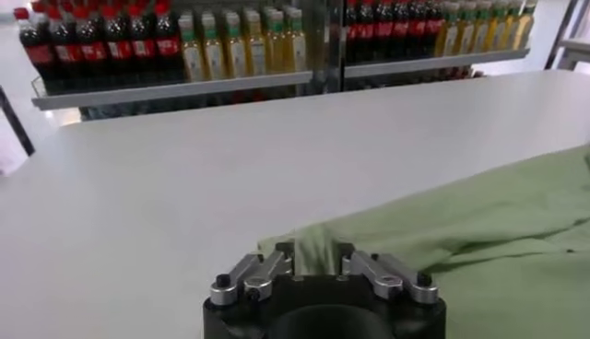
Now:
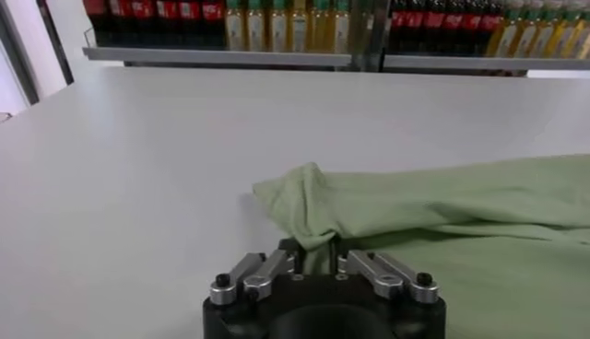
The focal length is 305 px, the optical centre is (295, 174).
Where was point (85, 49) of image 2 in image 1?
[34, 100]
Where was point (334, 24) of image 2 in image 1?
[291, 44]
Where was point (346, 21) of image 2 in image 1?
[302, 40]
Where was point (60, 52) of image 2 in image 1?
[7, 108]
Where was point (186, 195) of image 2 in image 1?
[194, 260]
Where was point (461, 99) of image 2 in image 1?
[429, 109]
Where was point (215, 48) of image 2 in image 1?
[175, 81]
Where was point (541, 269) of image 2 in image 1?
[546, 277]
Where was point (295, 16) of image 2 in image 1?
[252, 40]
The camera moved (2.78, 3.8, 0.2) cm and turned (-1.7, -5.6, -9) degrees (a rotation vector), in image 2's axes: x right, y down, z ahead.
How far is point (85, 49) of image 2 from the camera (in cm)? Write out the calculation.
In image 1: (34, 100)
Lens distortion: small
With the camera's turn undone = (34, 100) rotated by (1.7, 5.6, 9) degrees = (94, 61)
Parallax in y = 61 - 49 = 12 px
Pixels from centre = 61 - 174 = -113 px
Depth = (focal length × move down - pixels from centre × move ahead) / parallax = (305 × 3.8 - (-113) × 0.2) / 12 = (1159 - (-22.6)) / 12 = 1181.6 / 12 = 98.5 cm
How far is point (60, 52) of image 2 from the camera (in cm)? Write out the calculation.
In image 1: (7, 108)
Lens distortion: small
With the camera's turn undone = (7, 108) rotated by (1.7, 5.6, 9) degrees = (70, 65)
Parallax in y = 65 - 52 = 13 px
Pixels from centre = 65 - 174 = -109 px
Depth = (focal length × move down - pixels from centre × move ahead) / parallax = (305 × 3.8 - (-109) × 0.2) / 13 = (1159 - (-21.8)) / 13 = 1180.8 / 13 = 90.8 cm
